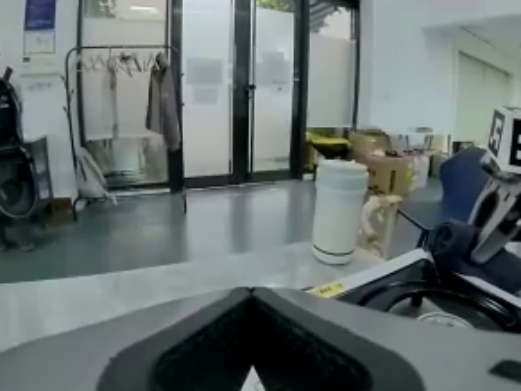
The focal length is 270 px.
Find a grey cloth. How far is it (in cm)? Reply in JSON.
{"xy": [162, 119], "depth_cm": 225.0}
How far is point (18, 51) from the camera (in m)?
1.87
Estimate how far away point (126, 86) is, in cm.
244.4
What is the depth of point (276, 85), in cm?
313.5
